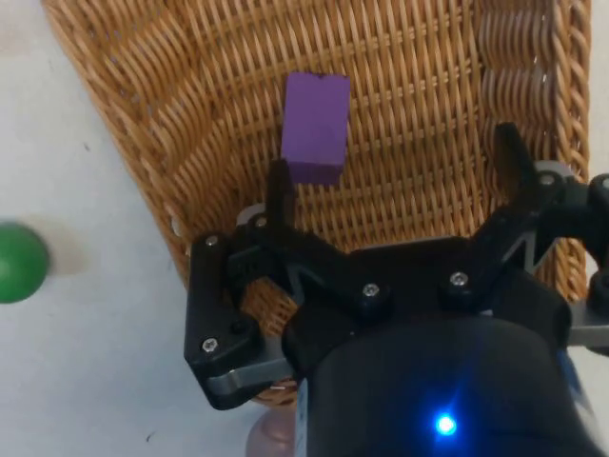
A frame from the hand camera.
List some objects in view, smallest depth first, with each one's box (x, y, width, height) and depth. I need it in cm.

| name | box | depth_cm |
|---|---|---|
| wicker basket | [44, 0, 547, 278] | 25.9 |
| purple rectangular block | [282, 72, 68, 113] | 26.6 |
| green ball | [0, 223, 50, 81] | 31.4 |
| pink round object | [246, 409, 49, 48] | 43.4 |

